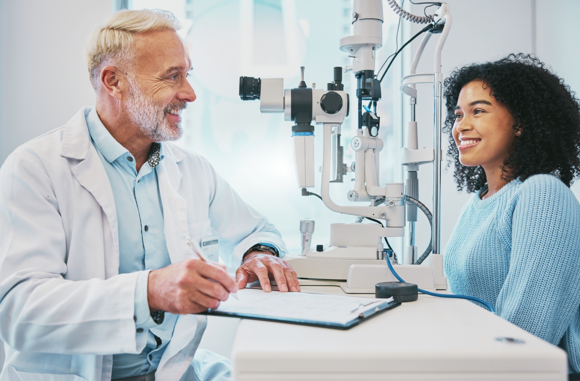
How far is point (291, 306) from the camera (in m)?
0.772
